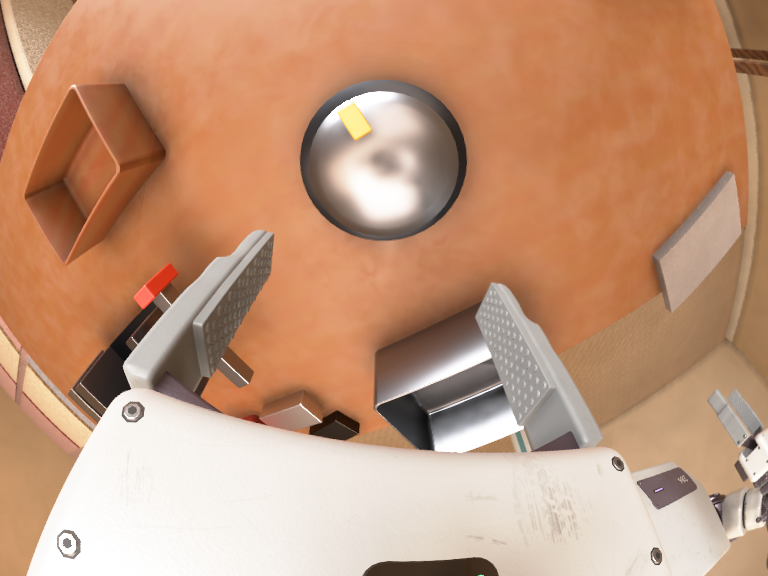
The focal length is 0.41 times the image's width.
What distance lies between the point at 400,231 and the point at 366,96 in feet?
0.387

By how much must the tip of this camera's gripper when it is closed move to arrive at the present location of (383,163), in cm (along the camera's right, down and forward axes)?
(0.1, -9.2, 8.5)

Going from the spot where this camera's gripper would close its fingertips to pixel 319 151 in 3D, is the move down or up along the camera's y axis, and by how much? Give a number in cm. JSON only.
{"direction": "up", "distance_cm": 10.3}

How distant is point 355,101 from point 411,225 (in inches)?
4.48

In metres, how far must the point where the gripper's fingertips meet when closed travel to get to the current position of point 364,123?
0.136

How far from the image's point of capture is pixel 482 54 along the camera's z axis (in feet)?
0.726

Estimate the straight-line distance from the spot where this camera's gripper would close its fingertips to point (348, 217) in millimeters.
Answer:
127

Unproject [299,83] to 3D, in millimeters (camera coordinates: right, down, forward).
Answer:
(-77, -186, 235)

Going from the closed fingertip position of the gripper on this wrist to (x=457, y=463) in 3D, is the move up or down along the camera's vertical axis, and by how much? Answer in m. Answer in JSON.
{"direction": "down", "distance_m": 0.034}

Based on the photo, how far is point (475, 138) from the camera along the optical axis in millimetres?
264

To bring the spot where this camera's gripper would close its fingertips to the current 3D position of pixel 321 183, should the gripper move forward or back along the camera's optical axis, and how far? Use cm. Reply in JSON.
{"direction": "forward", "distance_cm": 9.6}

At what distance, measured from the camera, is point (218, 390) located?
0.439 metres

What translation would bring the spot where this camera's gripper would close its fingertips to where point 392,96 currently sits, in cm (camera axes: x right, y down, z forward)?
(0.7, -14.3, 6.4)

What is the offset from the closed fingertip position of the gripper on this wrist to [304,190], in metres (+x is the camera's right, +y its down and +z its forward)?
(-0.077, -0.090, 0.142)

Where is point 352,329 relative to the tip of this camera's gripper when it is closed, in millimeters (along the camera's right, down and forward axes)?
(-37, 55, 228)

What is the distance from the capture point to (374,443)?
6.009ft

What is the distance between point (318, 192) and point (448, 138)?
0.379 feet

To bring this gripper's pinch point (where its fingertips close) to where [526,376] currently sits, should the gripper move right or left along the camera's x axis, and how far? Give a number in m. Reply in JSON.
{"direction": "right", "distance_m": 0.052}

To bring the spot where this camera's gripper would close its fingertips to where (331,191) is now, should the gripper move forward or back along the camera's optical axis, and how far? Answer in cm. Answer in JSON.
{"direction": "forward", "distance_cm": 9.9}

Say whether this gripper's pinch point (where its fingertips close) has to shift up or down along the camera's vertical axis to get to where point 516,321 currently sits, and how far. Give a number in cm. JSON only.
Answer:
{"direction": "down", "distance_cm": 1.8}
